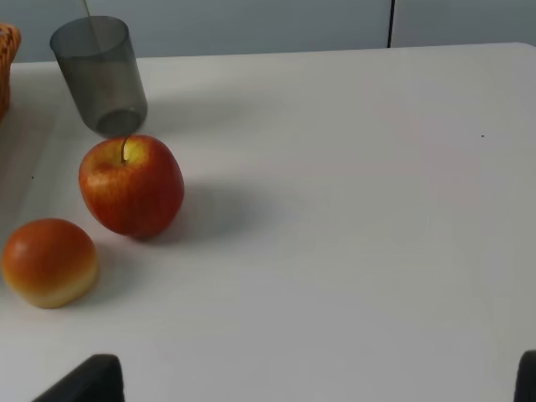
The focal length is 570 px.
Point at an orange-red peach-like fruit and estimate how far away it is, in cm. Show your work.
Position in the image: (49, 261)
Opposite edges: (17, 229), (83, 295)
Size in pixels = √((83 - 17)² + (295 - 229)²) = 93 px
True size ≈ 6.6 cm
Depth = focal length × true size / size in pixels = 570 × 6.6 / 93 = 40.5 cm
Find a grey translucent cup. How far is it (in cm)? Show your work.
Position in the image: (99, 74)
Opposite edges: (69, 89), (136, 65)
Size in pixels = √((136 - 69)² + (89 - 65)²) = 71 px
True size ≈ 6.4 cm
Depth = focal length × true size / size in pixels = 570 × 6.4 / 71 = 51.4 cm
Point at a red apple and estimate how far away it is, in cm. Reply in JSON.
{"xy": [130, 185], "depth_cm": 42.8}
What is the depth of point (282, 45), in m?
0.765
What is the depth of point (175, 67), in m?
0.632
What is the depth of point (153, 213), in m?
0.445
